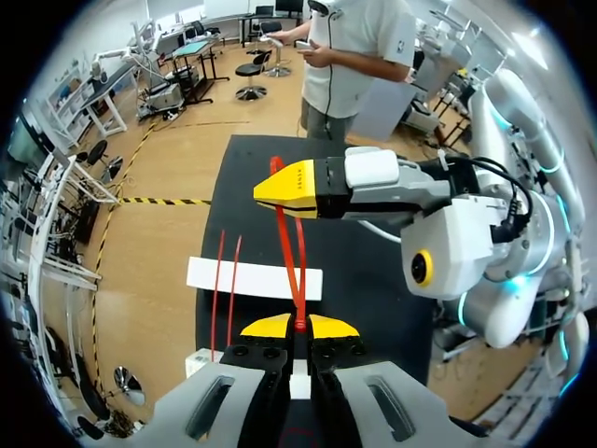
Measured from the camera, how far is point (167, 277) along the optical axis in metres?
1.119

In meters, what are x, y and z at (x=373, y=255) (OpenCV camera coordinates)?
(0.200, 0.069, 0.532)

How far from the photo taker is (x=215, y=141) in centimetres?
155.2

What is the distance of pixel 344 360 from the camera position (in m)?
0.066

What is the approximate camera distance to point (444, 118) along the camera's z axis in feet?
7.601

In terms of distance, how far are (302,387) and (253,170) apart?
1.940ft

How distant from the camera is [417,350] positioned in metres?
0.446

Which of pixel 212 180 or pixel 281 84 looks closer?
pixel 212 180

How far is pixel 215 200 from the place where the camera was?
53.1 cm

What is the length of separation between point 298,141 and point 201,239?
0.989 m

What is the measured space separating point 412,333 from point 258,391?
59.2cm

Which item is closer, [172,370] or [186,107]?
[172,370]

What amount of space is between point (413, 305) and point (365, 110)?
5.362 feet

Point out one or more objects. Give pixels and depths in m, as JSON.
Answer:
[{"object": "worktop", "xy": [242, 182], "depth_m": 0.561}]

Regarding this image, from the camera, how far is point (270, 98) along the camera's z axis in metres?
1.846

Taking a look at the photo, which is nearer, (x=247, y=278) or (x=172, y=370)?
(x=247, y=278)

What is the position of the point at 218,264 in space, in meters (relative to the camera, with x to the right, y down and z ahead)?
(-0.168, 0.068, 0.367)

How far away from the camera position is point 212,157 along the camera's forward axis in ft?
4.877
